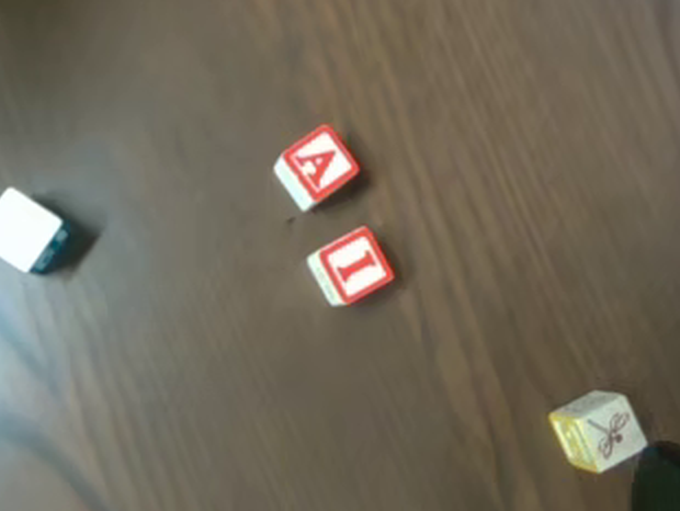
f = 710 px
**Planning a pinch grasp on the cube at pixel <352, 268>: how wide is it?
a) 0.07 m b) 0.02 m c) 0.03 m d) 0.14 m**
c)

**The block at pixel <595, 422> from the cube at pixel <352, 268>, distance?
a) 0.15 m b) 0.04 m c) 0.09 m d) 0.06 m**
a)

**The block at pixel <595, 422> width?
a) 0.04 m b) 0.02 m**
a)

